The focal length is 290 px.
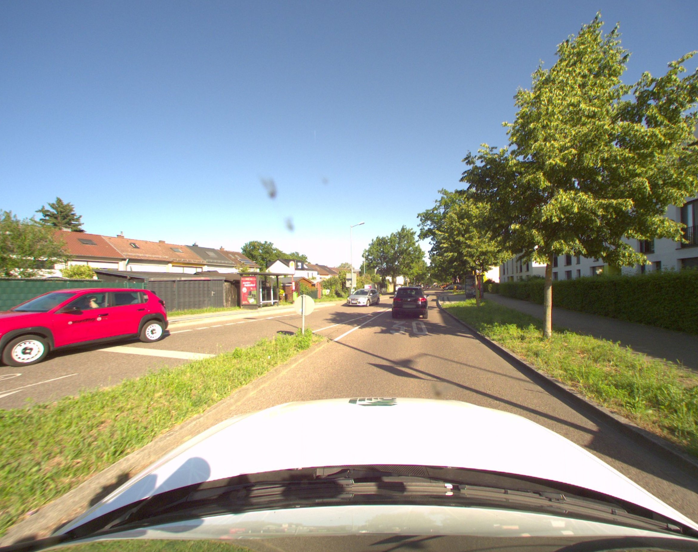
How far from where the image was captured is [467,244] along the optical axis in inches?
668

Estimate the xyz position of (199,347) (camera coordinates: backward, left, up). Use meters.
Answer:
(-7.78, 3.84, -1.83)

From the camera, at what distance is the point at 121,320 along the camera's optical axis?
310 inches

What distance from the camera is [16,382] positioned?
505 centimetres

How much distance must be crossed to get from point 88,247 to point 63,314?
34.0 meters

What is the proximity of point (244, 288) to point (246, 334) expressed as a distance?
40.1 feet

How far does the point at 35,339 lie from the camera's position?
635 centimetres

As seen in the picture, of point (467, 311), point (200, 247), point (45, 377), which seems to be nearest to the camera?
point (45, 377)

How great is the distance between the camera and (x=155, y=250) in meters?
39.5

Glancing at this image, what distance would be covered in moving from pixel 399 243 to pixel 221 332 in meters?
54.3

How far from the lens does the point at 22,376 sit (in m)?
5.40

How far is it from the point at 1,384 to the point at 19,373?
0.73m

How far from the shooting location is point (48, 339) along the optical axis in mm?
6582

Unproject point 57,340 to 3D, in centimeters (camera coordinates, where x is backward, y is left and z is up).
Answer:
(-669, 622, -138)

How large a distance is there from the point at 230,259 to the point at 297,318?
3809cm

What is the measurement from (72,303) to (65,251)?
71.0ft

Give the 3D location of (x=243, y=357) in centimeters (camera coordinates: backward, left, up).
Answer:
(-576, 201, -155)

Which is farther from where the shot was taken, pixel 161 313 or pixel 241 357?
pixel 161 313

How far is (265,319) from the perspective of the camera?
14194 millimetres

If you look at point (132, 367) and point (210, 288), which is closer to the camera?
point (132, 367)

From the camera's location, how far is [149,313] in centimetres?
849

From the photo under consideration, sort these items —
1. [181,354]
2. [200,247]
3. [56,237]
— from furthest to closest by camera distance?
[200,247], [56,237], [181,354]

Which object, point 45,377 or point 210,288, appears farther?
point 210,288
